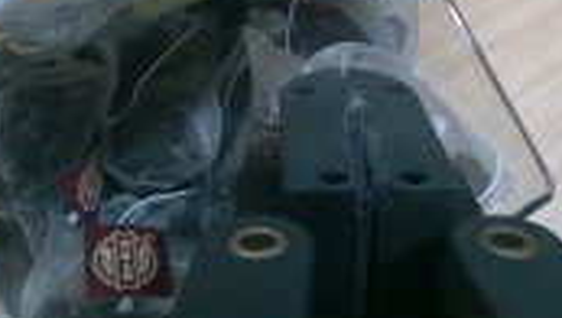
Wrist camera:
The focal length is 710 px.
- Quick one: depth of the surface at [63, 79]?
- 17.0 cm
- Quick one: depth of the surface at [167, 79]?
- 17.7 cm
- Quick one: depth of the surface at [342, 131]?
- 9.7 cm
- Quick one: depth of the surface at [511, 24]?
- 31.7 cm
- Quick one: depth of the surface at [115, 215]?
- 17.4 cm
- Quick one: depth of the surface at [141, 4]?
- 12.5 cm
